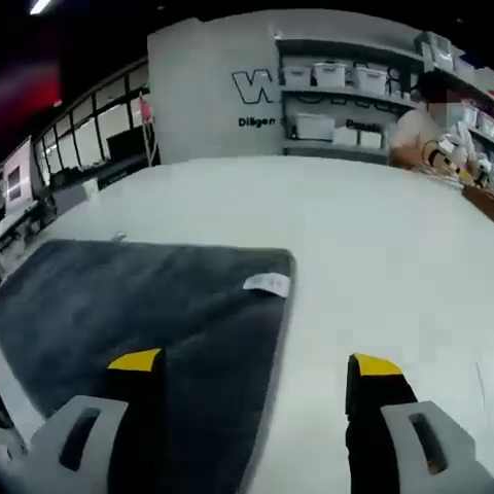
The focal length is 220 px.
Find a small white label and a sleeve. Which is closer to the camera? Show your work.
Small white label: pixel (275, 283), depth ≈ 25.4 cm
Sleeve: pixel (406, 131), depth ≈ 86.7 cm
Compare the depths: 25.4 < 86.7
Closer: small white label
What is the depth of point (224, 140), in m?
2.866
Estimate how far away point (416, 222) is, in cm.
35.7
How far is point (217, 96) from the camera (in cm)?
248.8
